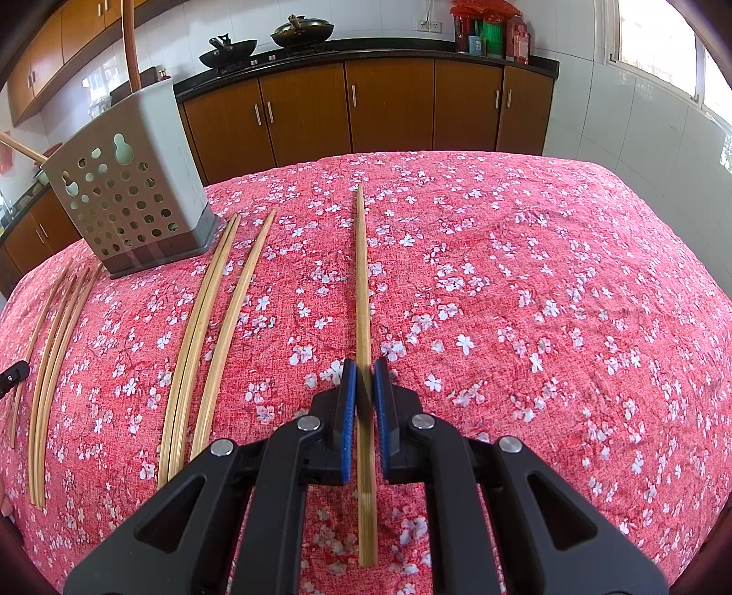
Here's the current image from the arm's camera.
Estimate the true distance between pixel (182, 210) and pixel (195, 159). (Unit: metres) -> ~1.31 metres.
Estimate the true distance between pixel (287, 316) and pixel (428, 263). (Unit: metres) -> ~0.09 metres.
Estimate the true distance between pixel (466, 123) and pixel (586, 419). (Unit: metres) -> ~1.51 metres.
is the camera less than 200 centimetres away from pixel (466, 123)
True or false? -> True.
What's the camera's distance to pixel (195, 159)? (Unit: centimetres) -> ~109 centimetres.
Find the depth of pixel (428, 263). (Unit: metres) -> ~0.18 metres.
